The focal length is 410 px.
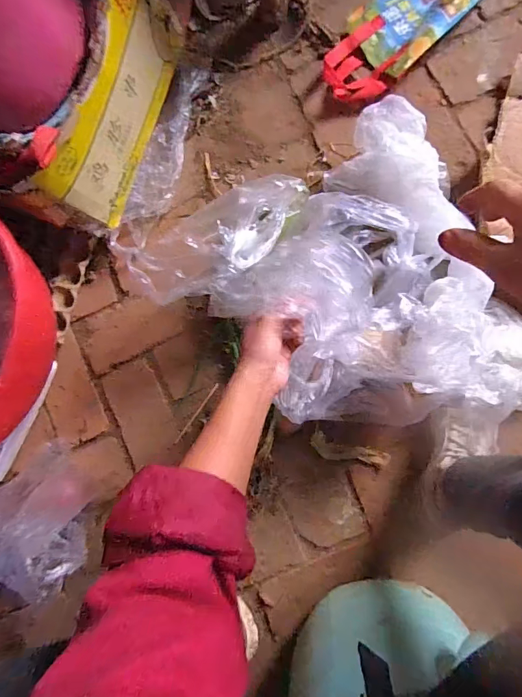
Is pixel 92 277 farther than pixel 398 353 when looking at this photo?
Yes

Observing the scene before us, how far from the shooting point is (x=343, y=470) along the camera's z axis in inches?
29.62

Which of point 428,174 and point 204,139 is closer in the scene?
point 428,174

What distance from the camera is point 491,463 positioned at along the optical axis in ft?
1.709

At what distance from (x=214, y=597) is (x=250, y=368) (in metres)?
0.209

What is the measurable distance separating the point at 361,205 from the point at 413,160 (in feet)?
0.469

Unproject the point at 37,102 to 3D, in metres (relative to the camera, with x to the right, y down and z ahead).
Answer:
(-0.317, -0.352, 0.581)

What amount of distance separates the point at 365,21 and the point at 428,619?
3.302ft

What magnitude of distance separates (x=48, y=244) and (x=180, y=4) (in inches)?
21.75

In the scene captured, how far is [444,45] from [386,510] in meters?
0.861

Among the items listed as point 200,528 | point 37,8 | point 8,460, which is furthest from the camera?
point 8,460

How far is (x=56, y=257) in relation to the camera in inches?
31.46

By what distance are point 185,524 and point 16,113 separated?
596mm

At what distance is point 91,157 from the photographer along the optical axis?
25.24 inches

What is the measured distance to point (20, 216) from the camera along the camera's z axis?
72.9cm

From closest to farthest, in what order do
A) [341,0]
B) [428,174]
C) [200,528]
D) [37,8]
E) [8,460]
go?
[200,528]
[37,8]
[428,174]
[341,0]
[8,460]

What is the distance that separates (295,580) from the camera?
757 mm

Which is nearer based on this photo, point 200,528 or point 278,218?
point 200,528

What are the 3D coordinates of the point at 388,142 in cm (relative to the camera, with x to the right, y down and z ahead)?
(19.6, -31.7, 61.7)

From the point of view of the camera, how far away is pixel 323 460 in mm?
757

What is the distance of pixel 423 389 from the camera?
0.605 meters

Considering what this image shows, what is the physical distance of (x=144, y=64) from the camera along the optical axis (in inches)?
27.23

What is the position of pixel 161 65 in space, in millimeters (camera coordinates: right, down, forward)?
(-182, -524, 746)
